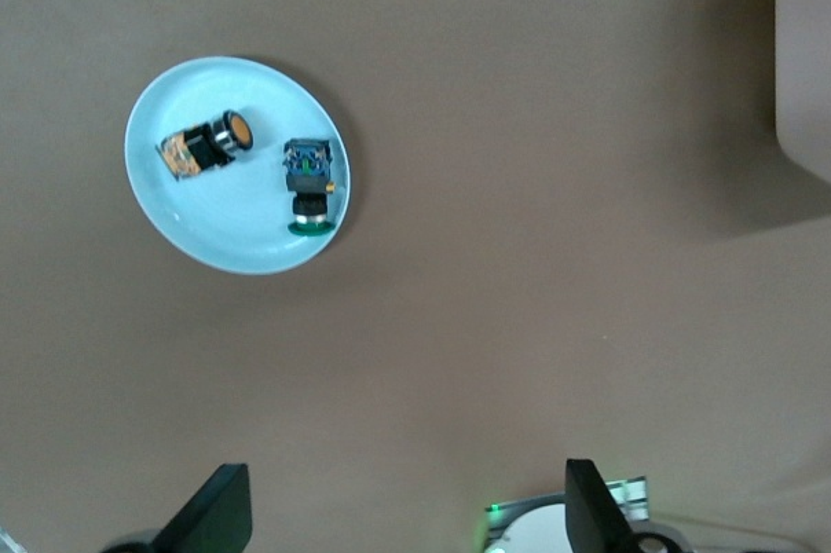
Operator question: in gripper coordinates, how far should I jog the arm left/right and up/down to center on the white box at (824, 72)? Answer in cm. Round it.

right by 25; up by 17

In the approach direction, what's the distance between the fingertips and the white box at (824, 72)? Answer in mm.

187

